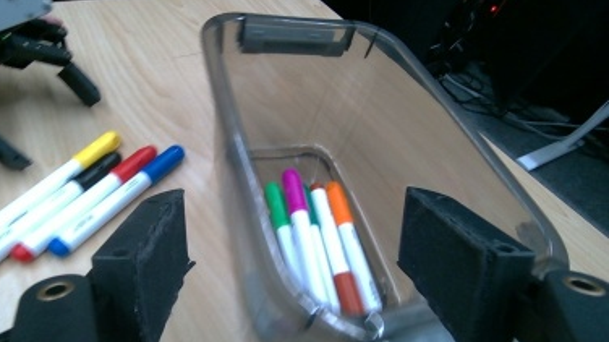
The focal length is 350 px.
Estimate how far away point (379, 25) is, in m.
1.623
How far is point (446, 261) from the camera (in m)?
0.080
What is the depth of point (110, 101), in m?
0.361
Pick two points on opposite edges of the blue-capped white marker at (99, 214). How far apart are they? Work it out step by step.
Real span ≈ 13.3 cm
Endpoints: (53, 252), (182, 147)
Span in pixels = √((182 − 53)² + (252 − 147)²) = 166 px
